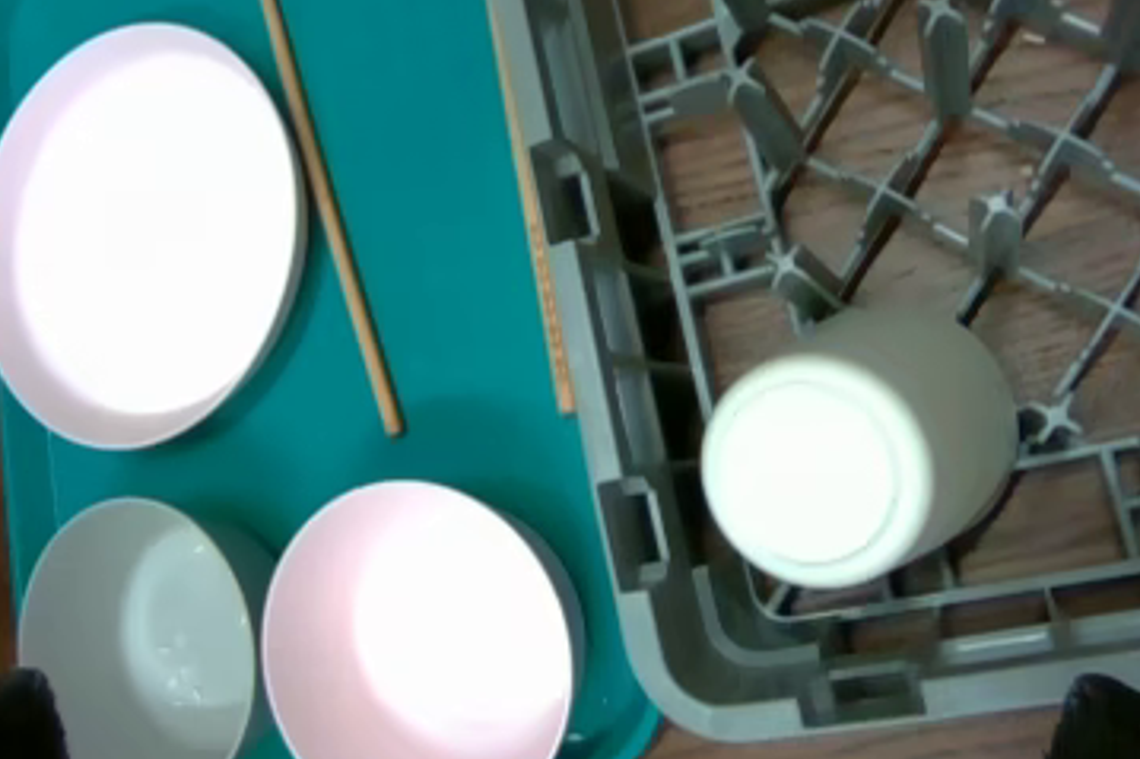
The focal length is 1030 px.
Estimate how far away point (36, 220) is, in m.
0.486
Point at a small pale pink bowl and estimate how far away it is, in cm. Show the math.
Pixel: (417, 652)
Opposite edges: (264, 651), (572, 668)
Size in the image = √((572 − 264)² + (668 − 651)²) = 308 px
Real size ≈ 11.1 cm
Distance from the camera = focal length × real size / size in the image = 1030 × 11.1 / 308 = 37.1 cm
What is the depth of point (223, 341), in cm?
44.3
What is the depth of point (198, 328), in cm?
44.9
